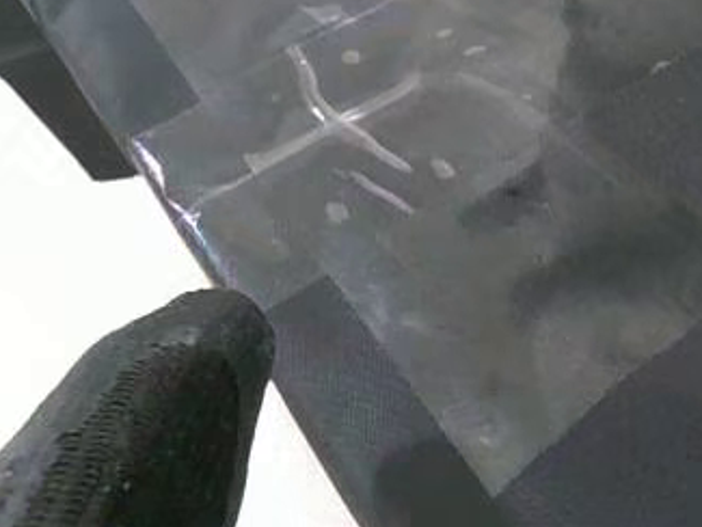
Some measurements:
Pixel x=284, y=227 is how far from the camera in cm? around 20.7cm
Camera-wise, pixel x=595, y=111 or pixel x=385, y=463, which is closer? pixel x=385, y=463
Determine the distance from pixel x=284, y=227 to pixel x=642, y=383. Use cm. around 8.9cm
